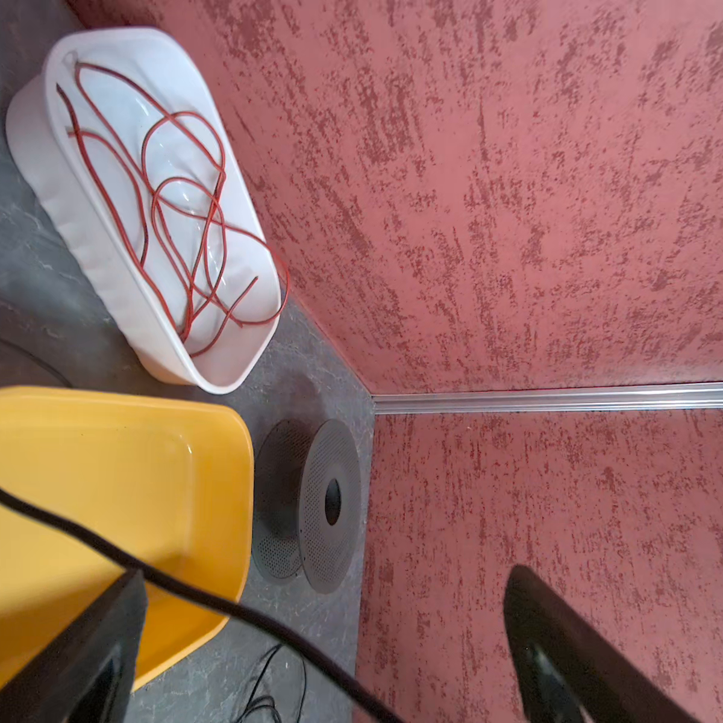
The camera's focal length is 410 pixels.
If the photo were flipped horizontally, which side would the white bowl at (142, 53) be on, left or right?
right
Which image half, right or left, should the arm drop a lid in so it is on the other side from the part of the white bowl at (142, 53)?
right
